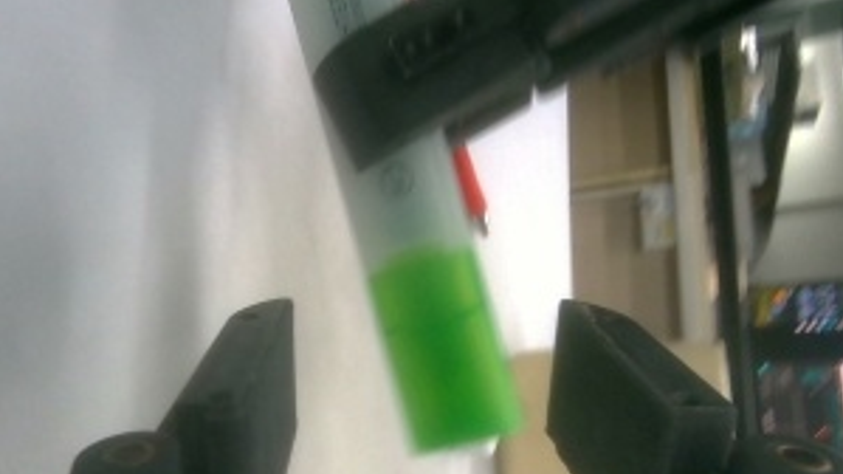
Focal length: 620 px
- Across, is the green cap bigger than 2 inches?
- No
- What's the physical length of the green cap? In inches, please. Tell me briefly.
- I'd put the green cap at 1.6 inches.
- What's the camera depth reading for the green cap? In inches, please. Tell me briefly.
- 4.8 inches from the camera.
